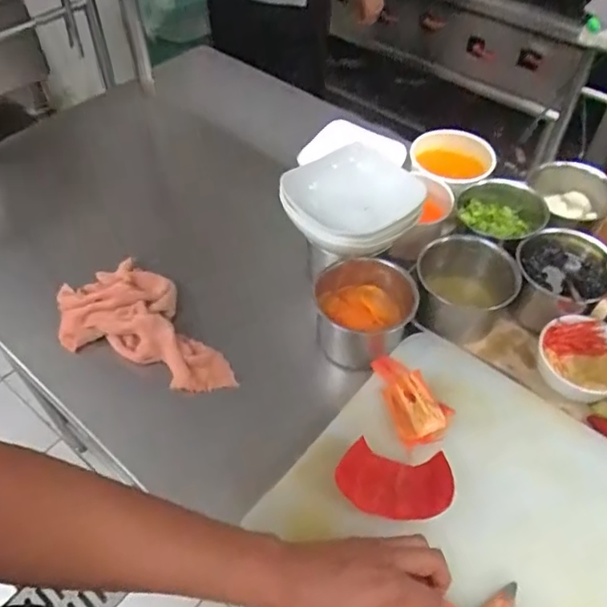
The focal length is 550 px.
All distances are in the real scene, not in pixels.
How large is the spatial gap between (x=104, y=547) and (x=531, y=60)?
155.0 cm

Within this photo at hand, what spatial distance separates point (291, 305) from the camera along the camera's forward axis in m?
0.772

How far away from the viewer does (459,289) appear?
709 mm

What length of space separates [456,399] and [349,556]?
0.232m

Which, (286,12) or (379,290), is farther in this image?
(286,12)

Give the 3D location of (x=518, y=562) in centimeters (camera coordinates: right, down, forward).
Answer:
(20.5, 24.7, 51.5)

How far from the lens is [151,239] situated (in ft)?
4.296

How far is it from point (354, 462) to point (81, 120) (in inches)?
31.33

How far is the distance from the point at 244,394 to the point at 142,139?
66.0 cm

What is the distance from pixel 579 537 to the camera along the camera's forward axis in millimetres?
518

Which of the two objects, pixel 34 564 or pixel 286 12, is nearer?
pixel 34 564

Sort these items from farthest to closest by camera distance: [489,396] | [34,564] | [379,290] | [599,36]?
[599,36] > [379,290] > [489,396] > [34,564]

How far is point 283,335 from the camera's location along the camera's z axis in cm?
77.0

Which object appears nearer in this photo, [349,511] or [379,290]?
[349,511]

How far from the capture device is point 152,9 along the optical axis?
189.0 centimetres

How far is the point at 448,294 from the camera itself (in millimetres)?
713

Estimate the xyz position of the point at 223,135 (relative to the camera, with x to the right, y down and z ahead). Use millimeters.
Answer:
(-161, -337, 1114)

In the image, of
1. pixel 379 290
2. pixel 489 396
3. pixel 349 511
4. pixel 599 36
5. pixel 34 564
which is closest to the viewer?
pixel 34 564

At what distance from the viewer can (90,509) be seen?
14.54 inches

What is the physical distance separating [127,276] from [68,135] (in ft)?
1.494

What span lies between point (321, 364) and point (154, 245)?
30.83 inches

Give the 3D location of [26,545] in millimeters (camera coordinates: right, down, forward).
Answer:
(-178, 155, 348)

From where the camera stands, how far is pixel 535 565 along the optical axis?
511 mm
